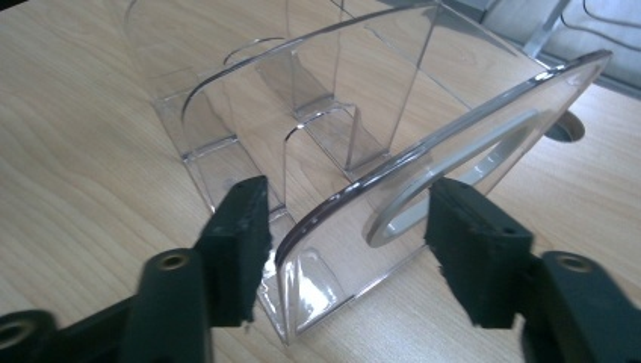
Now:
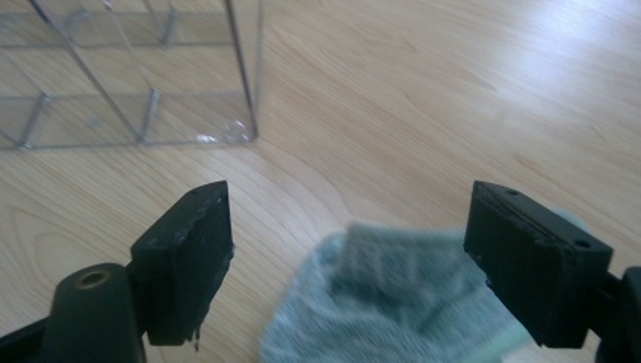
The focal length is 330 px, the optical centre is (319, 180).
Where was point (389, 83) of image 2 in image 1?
hidden
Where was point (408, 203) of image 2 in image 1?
out of view
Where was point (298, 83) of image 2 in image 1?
[421, 306]
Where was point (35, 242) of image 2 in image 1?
out of view
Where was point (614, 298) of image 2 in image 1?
on the gripper
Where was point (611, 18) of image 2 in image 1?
out of view
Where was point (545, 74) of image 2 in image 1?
out of view
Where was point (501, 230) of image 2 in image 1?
on the gripper
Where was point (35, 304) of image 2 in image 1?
out of view
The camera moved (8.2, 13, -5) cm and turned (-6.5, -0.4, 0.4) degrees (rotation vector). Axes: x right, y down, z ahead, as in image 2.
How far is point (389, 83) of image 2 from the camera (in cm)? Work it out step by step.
Match in image 1: hidden, so can't triangulate
Estimated depth ≈ 26.3 cm
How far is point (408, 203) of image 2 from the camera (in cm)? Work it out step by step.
Match in image 1: out of view, so can't triangulate
Estimated depth ≈ 21.5 cm
